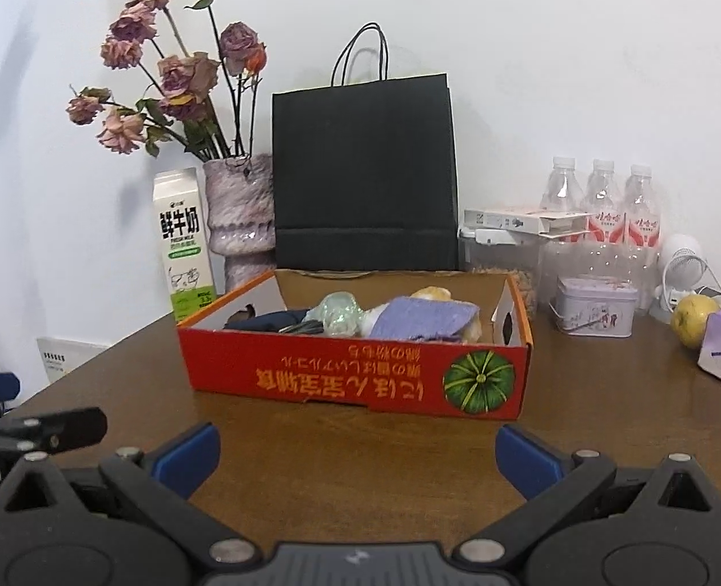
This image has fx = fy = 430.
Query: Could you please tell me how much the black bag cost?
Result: I'm sorry, but the photo can't show what the bag cost.
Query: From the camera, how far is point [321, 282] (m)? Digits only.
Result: 0.582
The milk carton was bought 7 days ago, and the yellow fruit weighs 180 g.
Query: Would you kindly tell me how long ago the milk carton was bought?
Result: 7 days ago
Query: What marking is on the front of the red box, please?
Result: It has upside-down yellow Asian lettering and a round green picture with lighter lines radiating from its centre.
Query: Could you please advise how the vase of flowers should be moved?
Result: Upright, gently, holding the vase
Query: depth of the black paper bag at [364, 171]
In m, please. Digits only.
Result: 0.541
